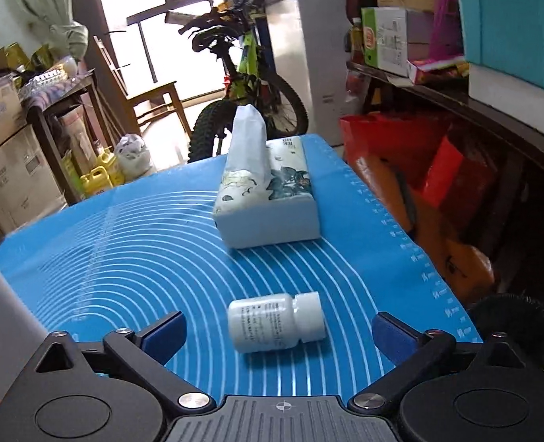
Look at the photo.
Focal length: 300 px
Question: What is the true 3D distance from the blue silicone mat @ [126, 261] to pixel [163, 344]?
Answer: Roughly 23.5 cm.

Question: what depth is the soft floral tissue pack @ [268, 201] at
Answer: It's about 25.2 cm away.

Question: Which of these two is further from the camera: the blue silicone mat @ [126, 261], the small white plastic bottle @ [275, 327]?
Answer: The blue silicone mat is deeper.

